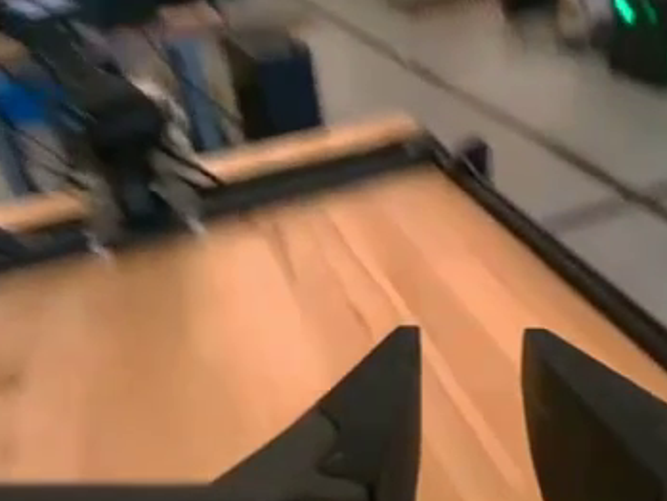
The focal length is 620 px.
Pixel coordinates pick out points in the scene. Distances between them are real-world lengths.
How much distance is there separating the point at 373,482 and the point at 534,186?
2538mm

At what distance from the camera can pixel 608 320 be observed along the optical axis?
50.4cm

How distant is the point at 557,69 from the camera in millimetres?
3540

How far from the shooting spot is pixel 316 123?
2598mm

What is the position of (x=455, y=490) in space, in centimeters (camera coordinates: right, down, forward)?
(8.0, 15.7, 39.7)

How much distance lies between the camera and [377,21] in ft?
15.922

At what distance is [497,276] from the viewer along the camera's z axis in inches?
22.99

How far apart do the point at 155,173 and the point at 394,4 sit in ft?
16.224

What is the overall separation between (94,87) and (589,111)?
9.274 feet

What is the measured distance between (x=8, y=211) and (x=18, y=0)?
0.464 m

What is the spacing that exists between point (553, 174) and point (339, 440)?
262.6cm

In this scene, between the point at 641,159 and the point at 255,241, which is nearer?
the point at 255,241

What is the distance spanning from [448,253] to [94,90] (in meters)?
0.393

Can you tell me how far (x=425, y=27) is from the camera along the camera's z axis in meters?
4.600

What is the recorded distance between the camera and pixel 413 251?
2.113 feet

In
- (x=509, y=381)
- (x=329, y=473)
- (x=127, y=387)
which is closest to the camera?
(x=329, y=473)

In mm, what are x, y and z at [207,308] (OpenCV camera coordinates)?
(-118, 56, 619)

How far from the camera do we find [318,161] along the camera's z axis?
0.840 metres

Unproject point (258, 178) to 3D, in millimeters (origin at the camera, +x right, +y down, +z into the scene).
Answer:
(-92, -92, 821)

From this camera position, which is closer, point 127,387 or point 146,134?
point 127,387

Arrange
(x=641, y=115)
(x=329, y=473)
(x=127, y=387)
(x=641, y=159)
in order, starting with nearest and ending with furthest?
(x=329, y=473) → (x=127, y=387) → (x=641, y=159) → (x=641, y=115)

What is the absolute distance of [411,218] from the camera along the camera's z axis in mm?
703

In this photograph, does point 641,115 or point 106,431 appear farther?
point 641,115
